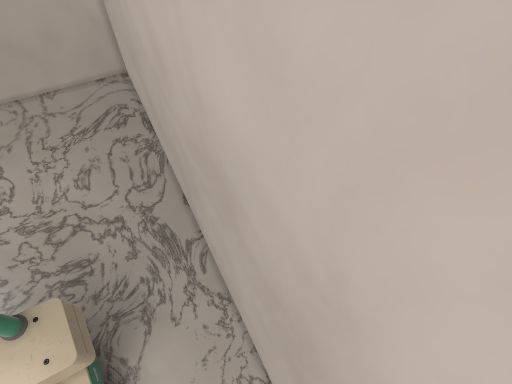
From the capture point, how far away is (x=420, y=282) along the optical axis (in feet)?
0.694

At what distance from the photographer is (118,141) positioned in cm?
182.3

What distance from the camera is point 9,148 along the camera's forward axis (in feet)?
5.649

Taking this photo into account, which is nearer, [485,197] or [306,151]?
[485,197]

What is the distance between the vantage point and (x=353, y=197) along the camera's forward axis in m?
0.245

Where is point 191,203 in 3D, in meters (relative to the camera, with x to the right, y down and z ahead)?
(-0.331, 0.059, 1.542)

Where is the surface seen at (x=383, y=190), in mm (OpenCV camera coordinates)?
(89, -1, 209)

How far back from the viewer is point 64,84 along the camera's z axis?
76.04 inches

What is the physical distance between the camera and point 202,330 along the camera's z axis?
1427 millimetres

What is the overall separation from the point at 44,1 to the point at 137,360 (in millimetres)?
1802

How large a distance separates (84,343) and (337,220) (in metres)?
1.191

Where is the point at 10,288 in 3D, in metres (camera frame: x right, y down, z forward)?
(-1.154, 0.454, 1.412)

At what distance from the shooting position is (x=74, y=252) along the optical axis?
59.65 inches

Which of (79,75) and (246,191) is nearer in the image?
(246,191)

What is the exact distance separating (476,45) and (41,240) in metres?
1.853

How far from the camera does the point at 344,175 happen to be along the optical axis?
24.4cm

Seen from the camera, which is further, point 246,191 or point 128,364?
point 128,364

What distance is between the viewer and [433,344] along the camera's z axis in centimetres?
22.5

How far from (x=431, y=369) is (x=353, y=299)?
0.089m

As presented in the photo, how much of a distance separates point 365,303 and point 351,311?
4.2 centimetres

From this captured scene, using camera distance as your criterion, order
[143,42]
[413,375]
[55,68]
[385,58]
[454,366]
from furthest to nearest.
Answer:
[55,68]
[143,42]
[413,375]
[454,366]
[385,58]

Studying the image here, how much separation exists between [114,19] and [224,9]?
1.469 m

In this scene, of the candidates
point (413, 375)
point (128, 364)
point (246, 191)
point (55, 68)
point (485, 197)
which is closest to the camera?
point (485, 197)
